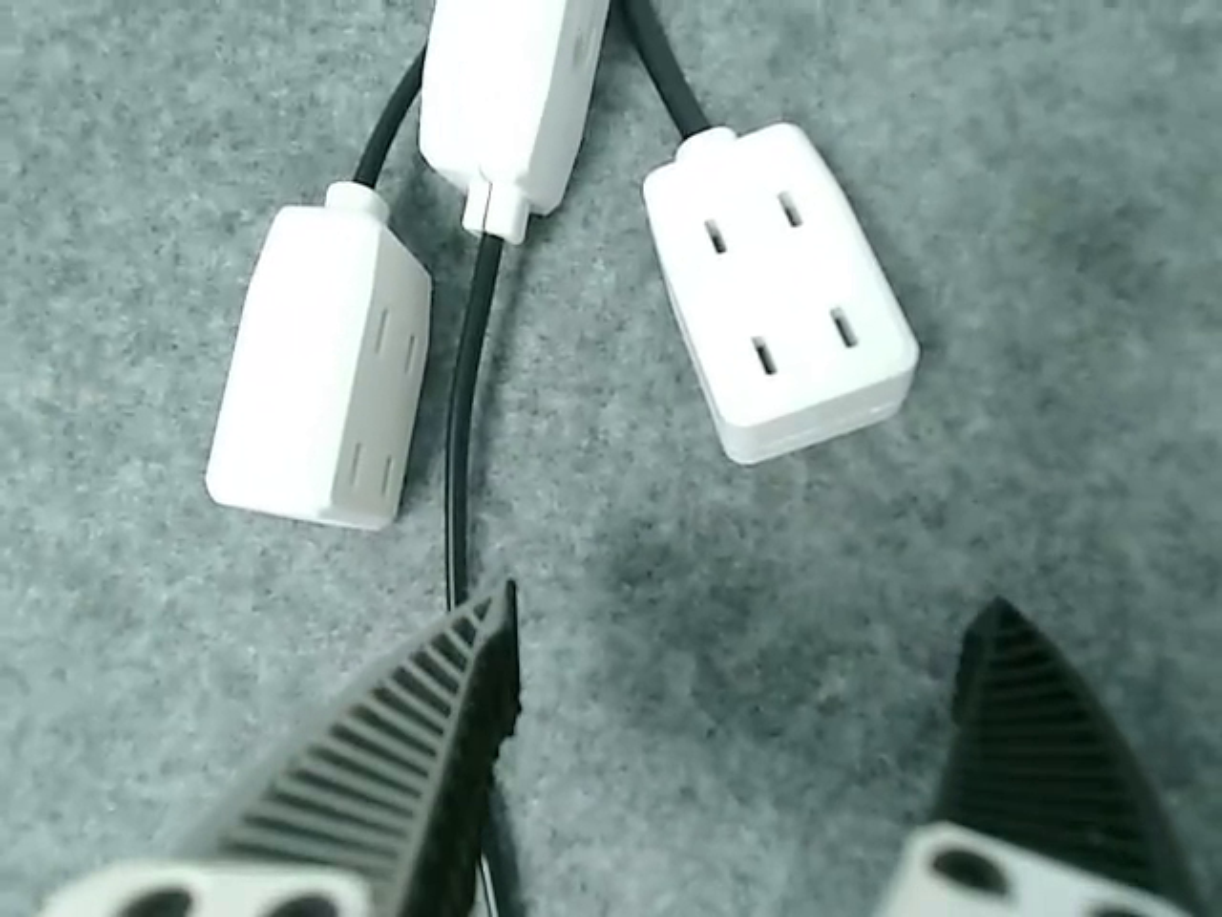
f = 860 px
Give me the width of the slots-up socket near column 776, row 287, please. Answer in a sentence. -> The width across the slots-up socket near column 776, row 287 works out to 3.0 cm.
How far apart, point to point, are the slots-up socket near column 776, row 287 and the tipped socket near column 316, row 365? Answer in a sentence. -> Measured in 3D, the distance from the slots-up socket near column 776, row 287 to the tipped socket near column 316, row 365 is 7.1 cm.
